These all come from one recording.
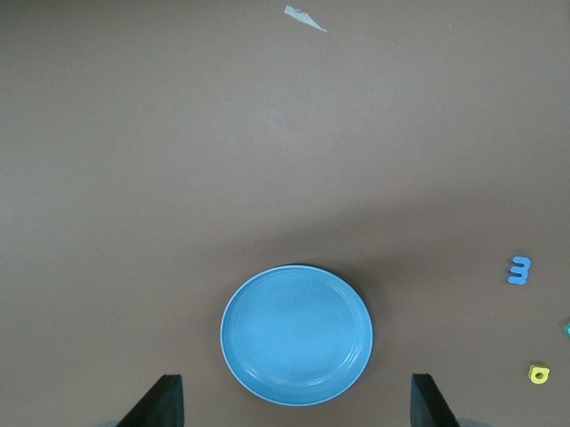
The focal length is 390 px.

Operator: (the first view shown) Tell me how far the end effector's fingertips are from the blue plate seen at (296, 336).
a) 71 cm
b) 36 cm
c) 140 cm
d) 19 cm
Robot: b
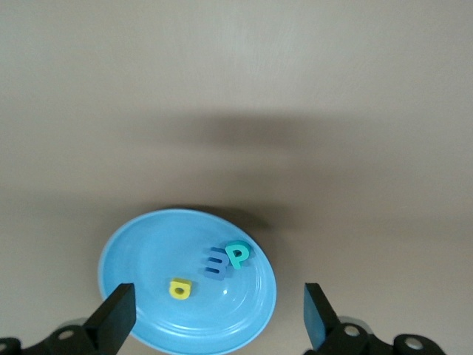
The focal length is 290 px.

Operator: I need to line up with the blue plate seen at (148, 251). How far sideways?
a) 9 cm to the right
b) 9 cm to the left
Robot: b
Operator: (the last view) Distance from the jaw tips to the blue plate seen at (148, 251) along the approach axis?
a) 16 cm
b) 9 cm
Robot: a
